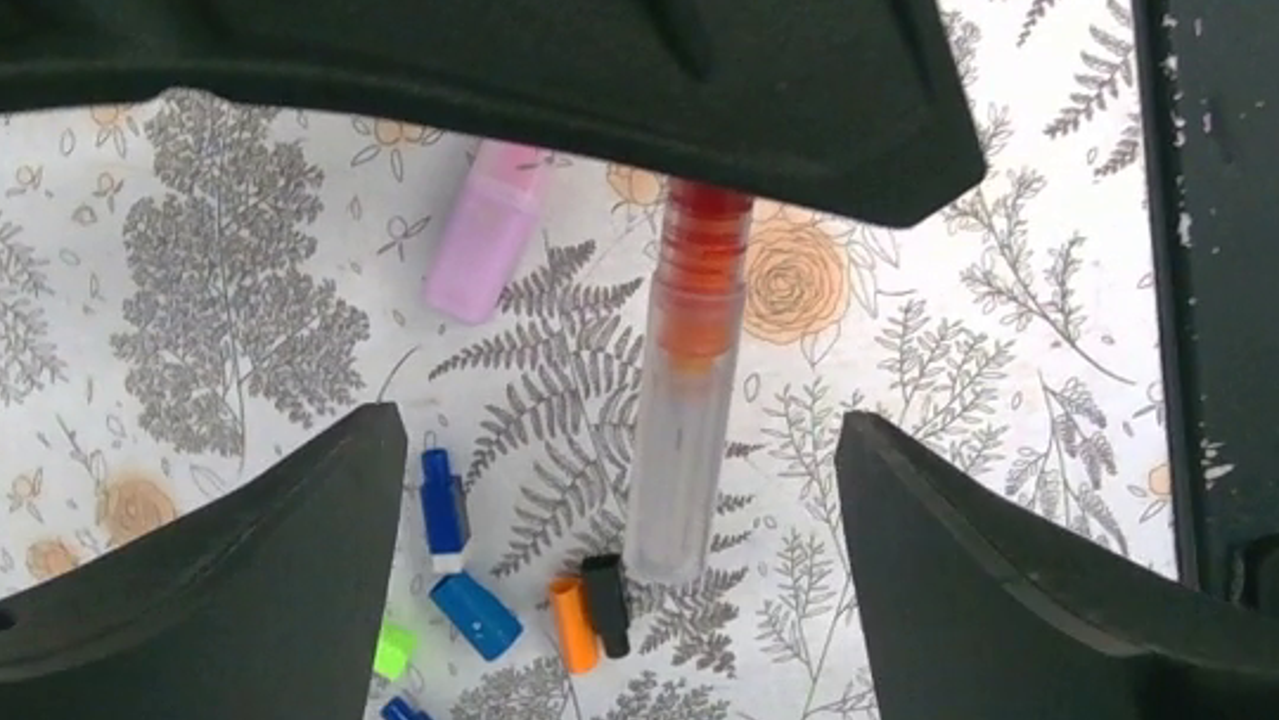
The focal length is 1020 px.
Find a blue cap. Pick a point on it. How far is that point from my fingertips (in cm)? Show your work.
Where the fingertips would meet: at (624, 428), depth ~ 14.9 cm
Blue cap: at (470, 607), depth ~ 33.9 cm
Ahead = object depth - fingertip depth = 33.9 - 14.9 = 19.0 cm
Right of the fingertips ~ -5.4 cm
Down from the fingertips ~ 8.4 cm
Distance = sqrt(ahead**2 + right**2 + down**2) = sqrt(19.0**2 + (-5.4)**2 + 8.4**2) = 21.5 cm
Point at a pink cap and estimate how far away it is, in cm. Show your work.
Location: (498, 204)
Opposite edges: (453, 213), (524, 245)
Apparent span = sqrt((524 - 453)**2 + (245 - 213)**2) = 78 px
Real span ~ 2.4 cm
Depth = focal length * real span / apparent span = 1020 * 2.4 / 78 = 31.4 cm
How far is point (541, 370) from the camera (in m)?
0.34
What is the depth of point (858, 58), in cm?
10.2
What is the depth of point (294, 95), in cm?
8.0
